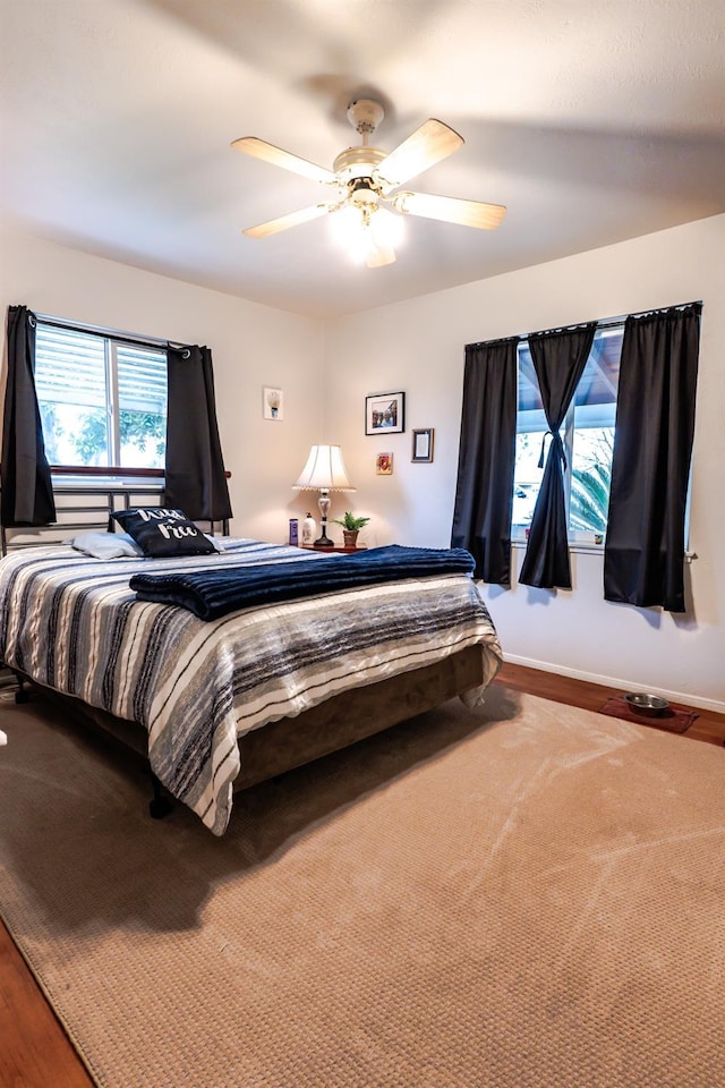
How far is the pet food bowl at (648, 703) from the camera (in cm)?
301.0
